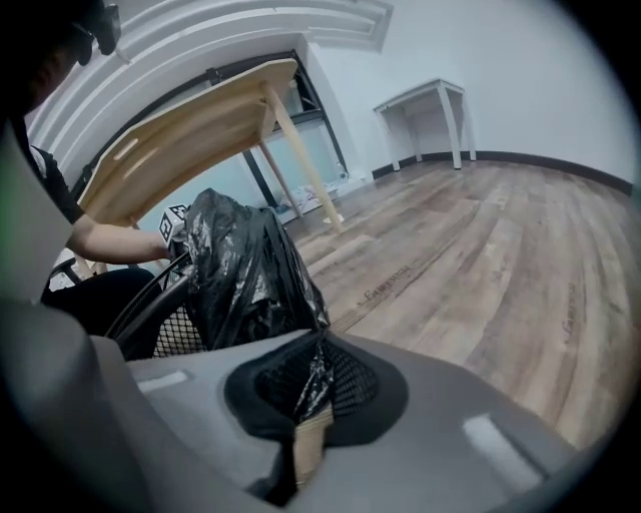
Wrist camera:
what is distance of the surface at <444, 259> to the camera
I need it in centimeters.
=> 34 centimeters
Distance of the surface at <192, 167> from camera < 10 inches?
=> no
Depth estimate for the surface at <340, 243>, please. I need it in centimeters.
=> 62 centimeters
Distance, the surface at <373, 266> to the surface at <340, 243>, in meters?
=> 0.22 meters
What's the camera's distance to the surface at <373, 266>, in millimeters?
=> 434 millimeters
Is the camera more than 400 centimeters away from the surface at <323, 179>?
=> no
